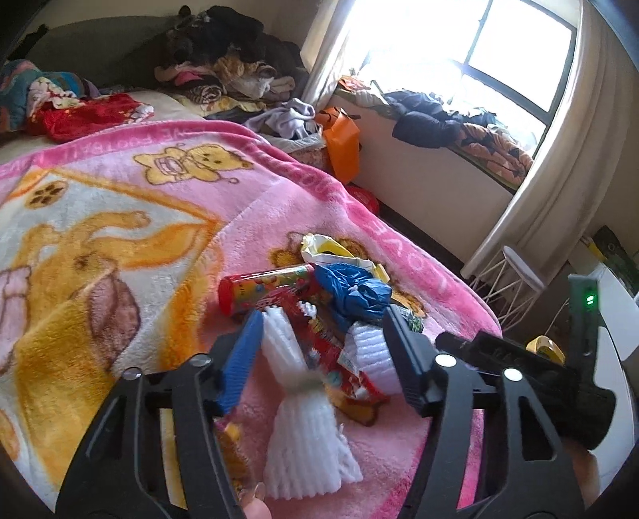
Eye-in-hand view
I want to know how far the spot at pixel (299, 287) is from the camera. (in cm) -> About 20.7 centimeters.
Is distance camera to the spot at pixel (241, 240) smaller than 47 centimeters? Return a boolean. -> True
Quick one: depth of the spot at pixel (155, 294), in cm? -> About 17.0 centimeters.
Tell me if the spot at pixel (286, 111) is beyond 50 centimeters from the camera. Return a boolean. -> True
